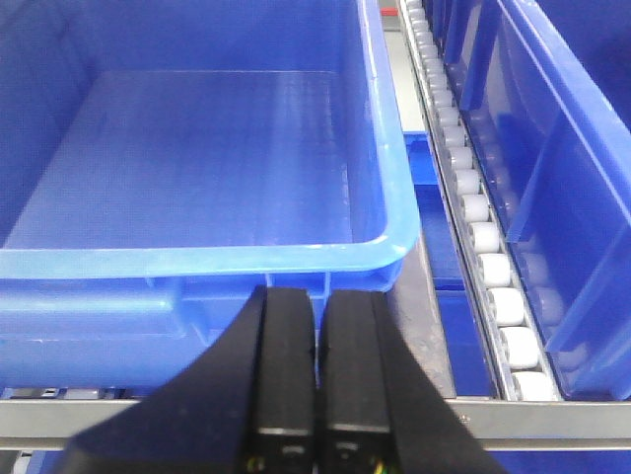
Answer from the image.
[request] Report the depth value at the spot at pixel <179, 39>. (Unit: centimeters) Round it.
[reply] 57
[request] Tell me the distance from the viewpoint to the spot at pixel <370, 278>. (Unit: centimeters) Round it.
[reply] 22
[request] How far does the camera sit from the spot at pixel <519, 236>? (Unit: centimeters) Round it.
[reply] 40
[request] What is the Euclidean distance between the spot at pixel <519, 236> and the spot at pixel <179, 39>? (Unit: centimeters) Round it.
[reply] 42
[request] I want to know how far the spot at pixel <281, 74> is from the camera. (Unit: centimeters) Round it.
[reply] 58
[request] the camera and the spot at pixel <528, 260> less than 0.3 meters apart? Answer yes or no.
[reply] no
